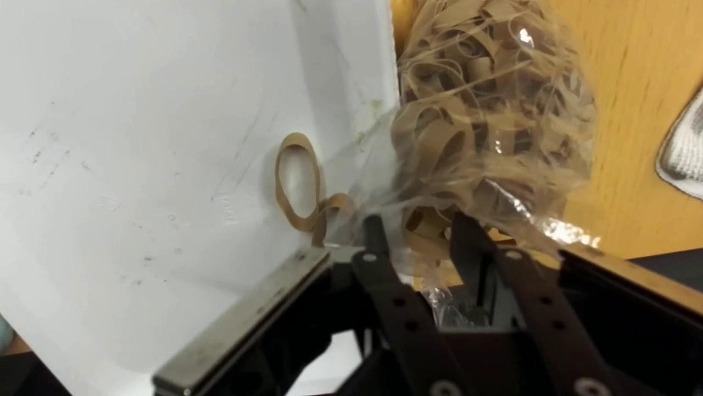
Point (678, 132) lies at roughly 371 millimeters from the camera.
From point (51, 169) to point (74, 250) it is 55 millimeters.
Point (196, 163) sits 215 millimeters from the camera.
Taking depth into account, point (196, 163) and point (161, 275) are 87 millimeters apart.
Point (74, 250) sits 242 millimeters from the camera.
Of point (51, 169) and point (352, 273), the shallower in depth is point (352, 273).
The depth of point (30, 143) is 206 millimeters.
